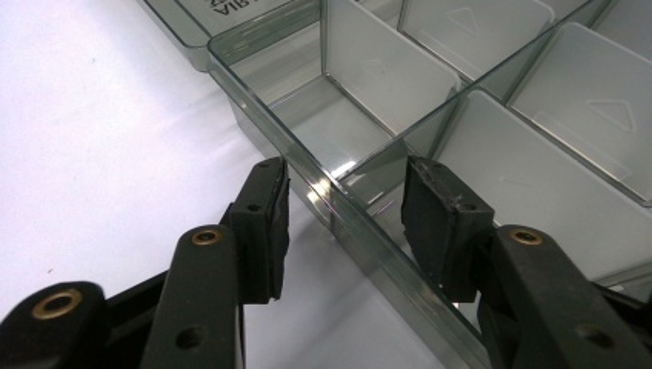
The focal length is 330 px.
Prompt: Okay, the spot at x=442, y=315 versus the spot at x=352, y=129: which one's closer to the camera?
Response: spot at x=442, y=315

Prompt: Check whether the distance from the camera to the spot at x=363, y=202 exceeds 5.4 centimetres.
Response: yes

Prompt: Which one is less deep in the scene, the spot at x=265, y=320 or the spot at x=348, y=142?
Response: spot at x=265, y=320

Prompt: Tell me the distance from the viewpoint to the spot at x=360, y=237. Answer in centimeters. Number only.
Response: 8.0

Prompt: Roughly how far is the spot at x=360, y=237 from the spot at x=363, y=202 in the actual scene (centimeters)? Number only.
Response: 3.2

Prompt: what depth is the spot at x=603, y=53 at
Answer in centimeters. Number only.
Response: 10.4

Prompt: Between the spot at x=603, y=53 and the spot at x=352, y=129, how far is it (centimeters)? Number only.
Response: 8.6

